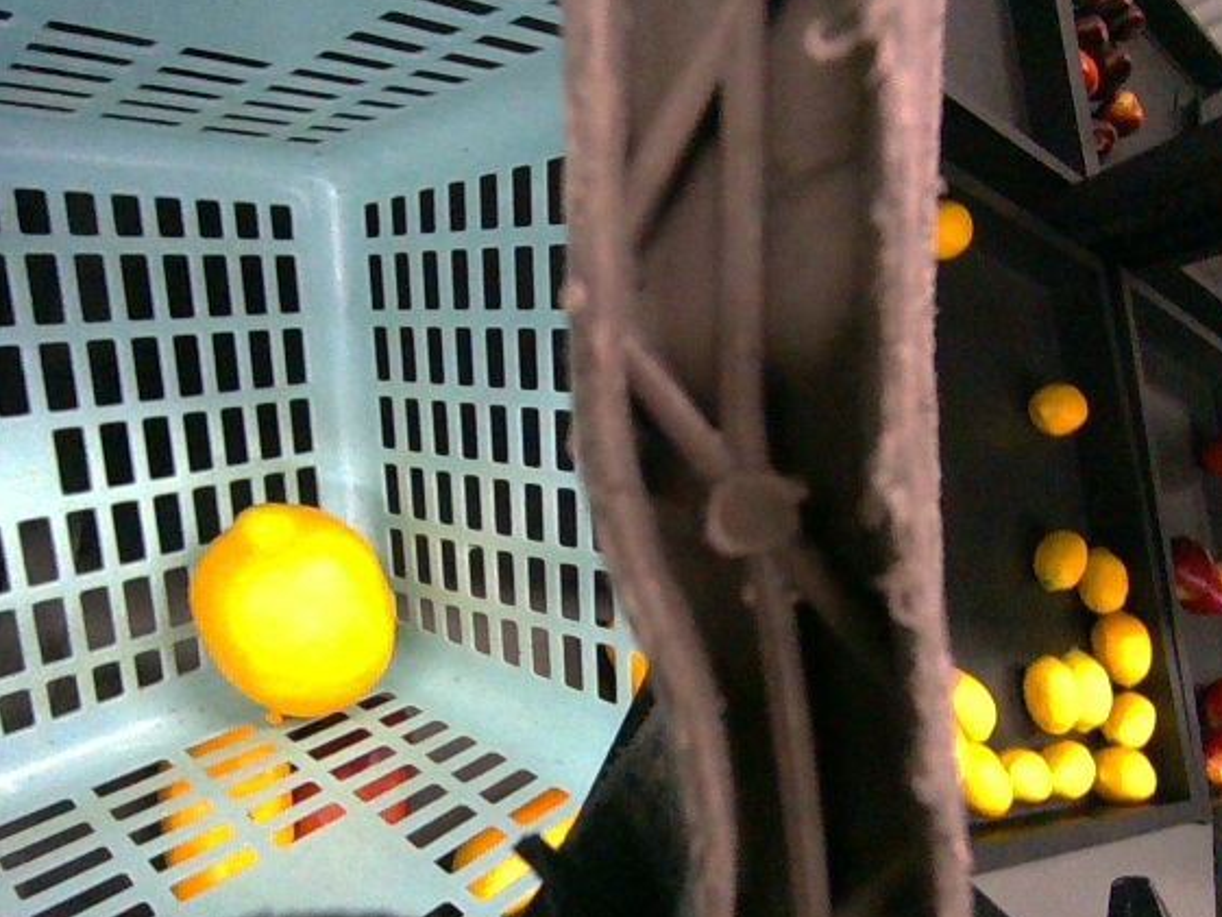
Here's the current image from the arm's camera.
How wide does the lemon near 288,591 measure? Give it in cm.
Answer: 7.0
